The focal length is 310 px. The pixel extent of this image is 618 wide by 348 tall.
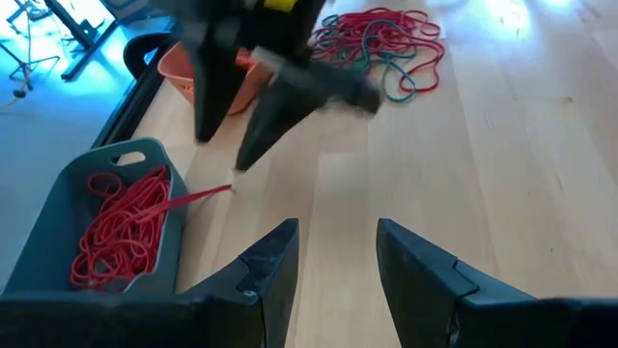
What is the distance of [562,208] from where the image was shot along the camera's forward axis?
235 mm

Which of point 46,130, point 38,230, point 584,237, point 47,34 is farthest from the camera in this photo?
point 47,34

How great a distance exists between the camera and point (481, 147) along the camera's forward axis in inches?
10.95

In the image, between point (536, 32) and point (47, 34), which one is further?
point (47, 34)

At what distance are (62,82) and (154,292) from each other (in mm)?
2681

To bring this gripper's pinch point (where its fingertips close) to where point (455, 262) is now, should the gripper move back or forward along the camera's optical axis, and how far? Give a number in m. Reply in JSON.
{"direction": "back", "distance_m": 0.038}

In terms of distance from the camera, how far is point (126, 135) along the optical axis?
1.232 ft

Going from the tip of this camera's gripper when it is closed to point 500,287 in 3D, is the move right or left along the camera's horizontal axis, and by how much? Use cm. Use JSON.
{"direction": "right", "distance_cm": 2.7}

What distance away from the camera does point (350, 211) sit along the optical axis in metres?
0.268

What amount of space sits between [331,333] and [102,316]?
0.690 feet

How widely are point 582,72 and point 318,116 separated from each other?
264 mm

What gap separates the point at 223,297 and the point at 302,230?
8.39 inches

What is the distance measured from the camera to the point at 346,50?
39.1 centimetres

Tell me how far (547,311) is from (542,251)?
228 millimetres

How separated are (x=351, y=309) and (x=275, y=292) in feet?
0.580

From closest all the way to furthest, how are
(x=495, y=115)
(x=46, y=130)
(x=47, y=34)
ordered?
(x=495, y=115), (x=46, y=130), (x=47, y=34)

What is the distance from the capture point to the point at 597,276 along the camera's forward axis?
205 mm

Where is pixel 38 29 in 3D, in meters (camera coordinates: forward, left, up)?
(2.716, 2.398, 1.294)

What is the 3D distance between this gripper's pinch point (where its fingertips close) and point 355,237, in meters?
0.150

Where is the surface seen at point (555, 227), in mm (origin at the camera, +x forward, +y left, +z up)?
(227, -179, -37)

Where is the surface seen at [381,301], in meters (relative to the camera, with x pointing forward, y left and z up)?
(0.223, -0.050, -0.088)

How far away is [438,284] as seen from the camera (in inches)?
2.52

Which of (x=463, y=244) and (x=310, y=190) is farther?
(x=310, y=190)

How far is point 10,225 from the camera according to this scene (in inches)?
59.38

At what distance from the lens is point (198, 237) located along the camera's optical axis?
283 millimetres

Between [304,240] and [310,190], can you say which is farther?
[310,190]

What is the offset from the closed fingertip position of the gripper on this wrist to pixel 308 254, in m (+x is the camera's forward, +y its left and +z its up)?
(0.144, 0.013, -0.044)
